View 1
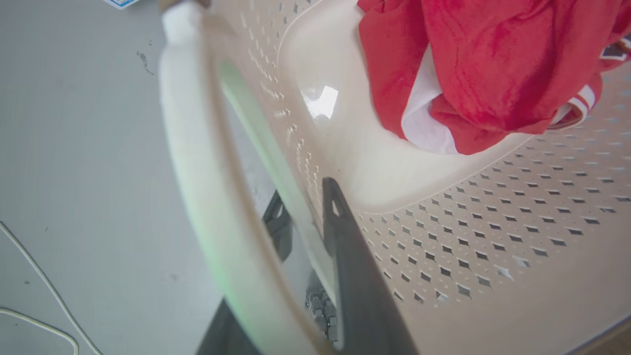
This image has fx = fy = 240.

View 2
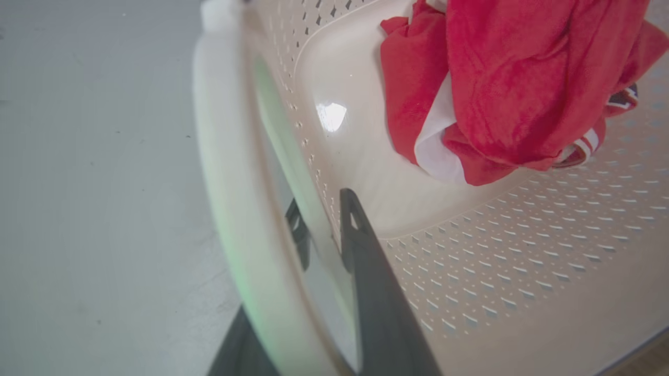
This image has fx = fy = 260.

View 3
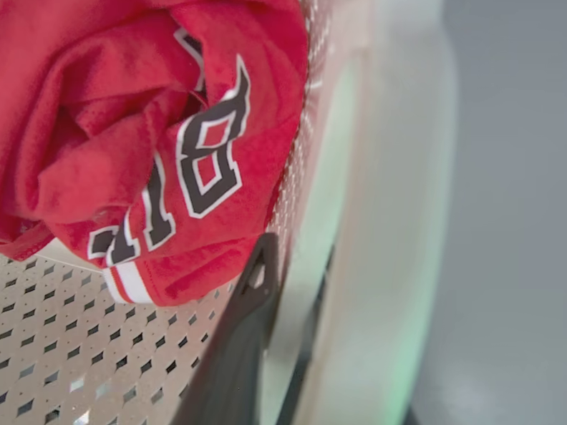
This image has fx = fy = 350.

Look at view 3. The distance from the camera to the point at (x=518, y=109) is 371mm.
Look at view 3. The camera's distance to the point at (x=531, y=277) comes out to 422mm.
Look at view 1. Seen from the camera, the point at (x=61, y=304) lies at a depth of 441mm.
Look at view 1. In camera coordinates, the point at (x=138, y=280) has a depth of 446mm.
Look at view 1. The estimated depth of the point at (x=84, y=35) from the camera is 374mm.
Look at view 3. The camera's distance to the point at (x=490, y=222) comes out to 410mm.
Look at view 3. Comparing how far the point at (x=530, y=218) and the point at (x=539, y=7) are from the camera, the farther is the point at (x=530, y=218).
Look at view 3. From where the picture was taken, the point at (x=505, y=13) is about 345mm away.
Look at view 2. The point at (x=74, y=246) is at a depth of 199mm.
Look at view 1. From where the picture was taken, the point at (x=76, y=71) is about 385mm away.
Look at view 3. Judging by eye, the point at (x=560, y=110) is 366mm from the camera.
